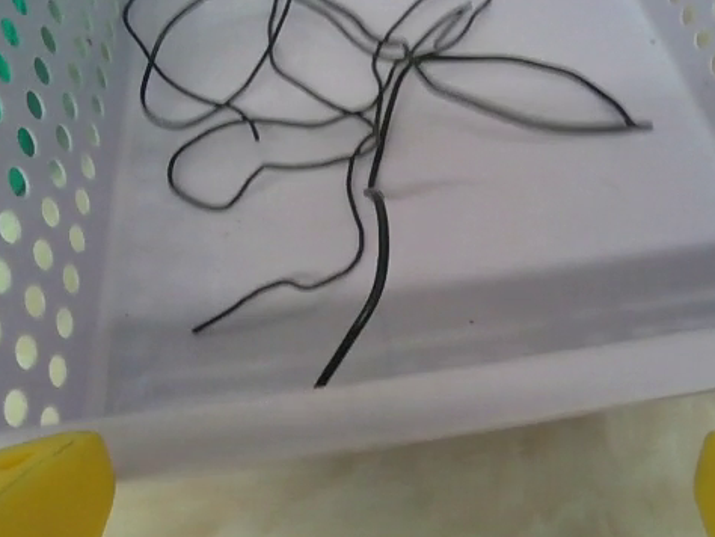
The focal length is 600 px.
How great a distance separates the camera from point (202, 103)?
0.246 metres

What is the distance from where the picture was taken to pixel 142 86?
24.7 centimetres

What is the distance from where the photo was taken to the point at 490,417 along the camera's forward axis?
0.320 feet

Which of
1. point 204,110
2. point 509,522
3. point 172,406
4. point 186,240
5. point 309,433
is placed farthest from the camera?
point 204,110

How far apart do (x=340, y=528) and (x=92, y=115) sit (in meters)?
0.162

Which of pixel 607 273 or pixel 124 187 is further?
pixel 124 187

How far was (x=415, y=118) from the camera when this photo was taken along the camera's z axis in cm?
23.6

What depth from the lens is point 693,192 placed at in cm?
21.2

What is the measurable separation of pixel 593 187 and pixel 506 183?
0.108ft

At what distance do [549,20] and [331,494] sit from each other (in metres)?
0.220

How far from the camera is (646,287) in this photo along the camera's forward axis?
0.643 feet

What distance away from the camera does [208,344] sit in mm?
197

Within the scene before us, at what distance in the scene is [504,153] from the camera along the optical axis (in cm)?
22.6

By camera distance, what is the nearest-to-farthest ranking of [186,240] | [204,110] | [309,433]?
[309,433], [186,240], [204,110]

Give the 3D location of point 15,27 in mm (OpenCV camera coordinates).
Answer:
(-97, -69, 173)

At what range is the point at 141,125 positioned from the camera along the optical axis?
9.50 inches

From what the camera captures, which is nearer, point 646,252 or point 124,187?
point 646,252

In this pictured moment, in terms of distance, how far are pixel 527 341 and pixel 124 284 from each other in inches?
5.40

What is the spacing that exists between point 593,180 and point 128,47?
0.203m

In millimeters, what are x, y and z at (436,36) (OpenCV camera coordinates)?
(35, -104, 258)

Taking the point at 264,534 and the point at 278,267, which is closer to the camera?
the point at 264,534

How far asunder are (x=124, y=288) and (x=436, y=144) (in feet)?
0.411

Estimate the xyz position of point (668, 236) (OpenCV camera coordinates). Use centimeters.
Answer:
(11.2, -1.2, 20.4)
